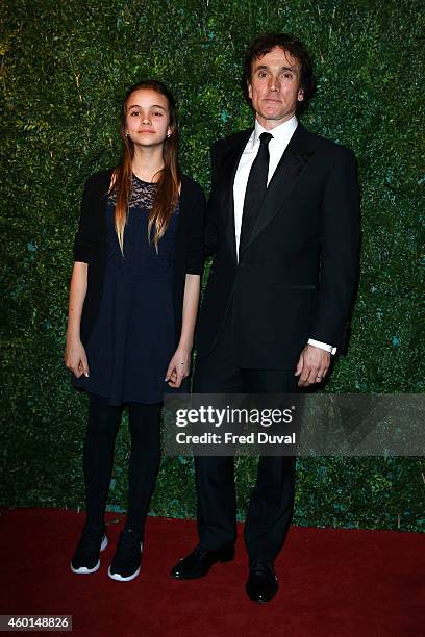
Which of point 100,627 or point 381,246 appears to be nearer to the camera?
point 100,627

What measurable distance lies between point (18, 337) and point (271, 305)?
1204 mm

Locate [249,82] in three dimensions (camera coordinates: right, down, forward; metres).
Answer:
(0.13, -0.84, 2.58)

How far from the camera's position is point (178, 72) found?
281 centimetres

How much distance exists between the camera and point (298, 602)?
96.3 inches

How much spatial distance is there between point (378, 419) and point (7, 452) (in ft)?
5.19

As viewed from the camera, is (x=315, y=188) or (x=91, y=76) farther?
(x=91, y=76)

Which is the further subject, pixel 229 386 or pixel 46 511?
pixel 46 511

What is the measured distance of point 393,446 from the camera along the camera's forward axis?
2963 mm

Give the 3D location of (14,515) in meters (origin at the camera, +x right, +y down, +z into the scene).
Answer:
(-0.84, 0.83, 3.07)

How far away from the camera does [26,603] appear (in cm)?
237

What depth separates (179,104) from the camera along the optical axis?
284cm

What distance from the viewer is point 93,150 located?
2.89 m

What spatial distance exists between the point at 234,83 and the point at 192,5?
34 centimetres

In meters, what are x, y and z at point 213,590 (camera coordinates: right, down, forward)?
(0.00, 0.94, 2.50)

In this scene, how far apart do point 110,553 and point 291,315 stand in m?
1.15

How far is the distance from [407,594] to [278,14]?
2161 millimetres

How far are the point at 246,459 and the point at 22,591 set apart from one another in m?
1.03

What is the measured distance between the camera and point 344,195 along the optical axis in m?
2.35

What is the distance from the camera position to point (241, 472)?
3045mm

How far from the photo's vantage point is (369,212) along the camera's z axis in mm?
2834
